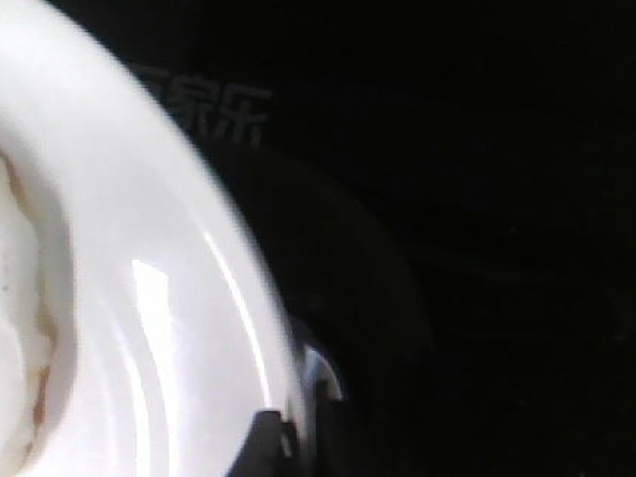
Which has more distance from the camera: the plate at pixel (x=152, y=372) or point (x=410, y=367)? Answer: point (x=410, y=367)
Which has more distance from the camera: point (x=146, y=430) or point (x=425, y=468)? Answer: point (x=425, y=468)
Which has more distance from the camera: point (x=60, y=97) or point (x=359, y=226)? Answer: point (x=359, y=226)
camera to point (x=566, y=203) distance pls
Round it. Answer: about 17 centimeters
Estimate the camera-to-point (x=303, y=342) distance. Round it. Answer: about 18 centimeters
